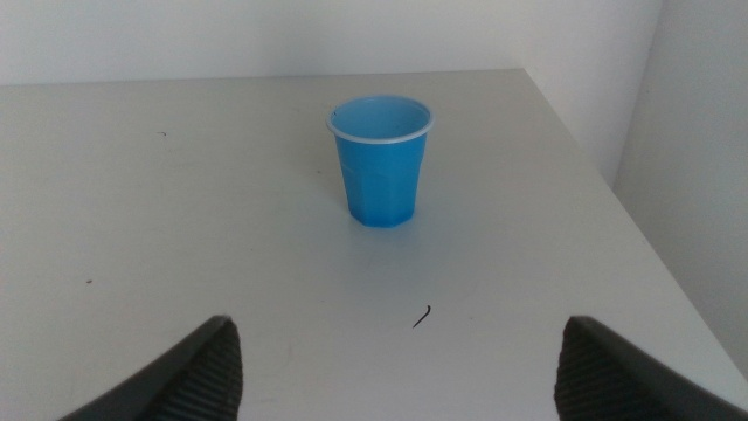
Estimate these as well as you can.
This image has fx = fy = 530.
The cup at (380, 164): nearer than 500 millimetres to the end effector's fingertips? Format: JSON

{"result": true}

